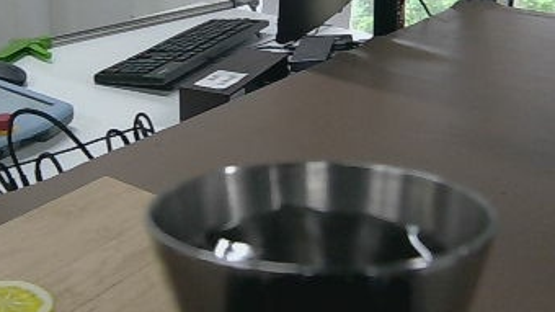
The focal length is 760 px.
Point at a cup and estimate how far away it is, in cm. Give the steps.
Position in the image: (325, 278)
Edges: (177, 302), (467, 302)
Span in the image = 467 - 177 = 290 px
True span ≈ 3.5 cm
Distance from the camera = focal length * true span / span in the image = 760 * 3.5 / 290 = 9.2 cm
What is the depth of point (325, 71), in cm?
104.2
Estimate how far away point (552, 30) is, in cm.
127.5
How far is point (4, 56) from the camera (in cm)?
138.8
